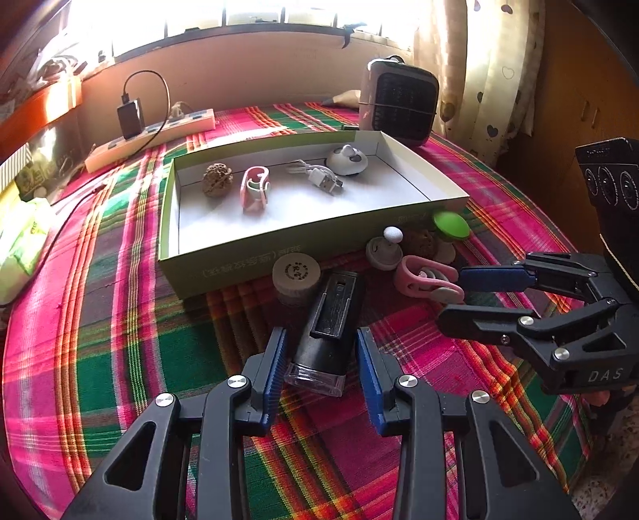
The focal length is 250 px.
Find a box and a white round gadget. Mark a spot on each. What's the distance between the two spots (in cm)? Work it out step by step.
Box: pixel (211, 246), depth ≈ 11.7 cm
White round gadget: pixel (296, 271), depth ≈ 13.6 cm
Offset across the image ≈ 4.4 cm
Depth offset = 13.6 - 11.7 = 1.9 cm
Total distance = √(offset across the image² + depth offset²) = √(4.4² + 1.9²) = 4.8 cm
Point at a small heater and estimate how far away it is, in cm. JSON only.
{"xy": [398, 98], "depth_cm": 26.7}
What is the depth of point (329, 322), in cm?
11.4
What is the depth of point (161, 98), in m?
0.371
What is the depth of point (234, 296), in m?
0.143
